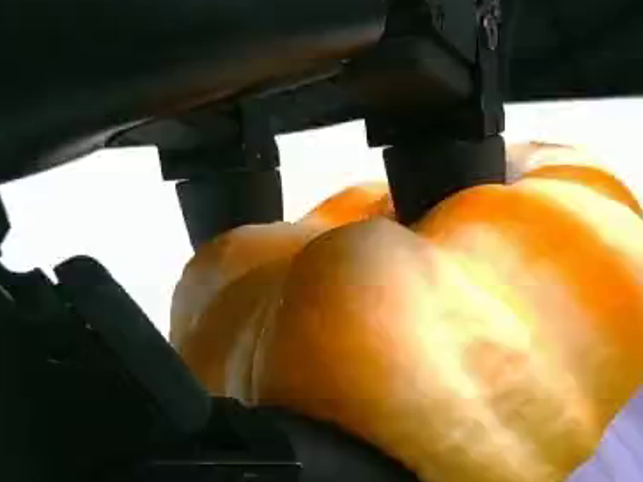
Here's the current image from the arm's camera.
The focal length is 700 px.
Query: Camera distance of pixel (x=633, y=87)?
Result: About 741 millimeters.
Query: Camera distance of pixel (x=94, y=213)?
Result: About 396 millimeters.
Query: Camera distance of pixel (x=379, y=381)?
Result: About 97 millimeters.
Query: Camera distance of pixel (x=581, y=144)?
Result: About 464 millimeters.
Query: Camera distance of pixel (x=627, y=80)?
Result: About 738 millimeters.
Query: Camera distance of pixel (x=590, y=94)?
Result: About 742 millimeters.
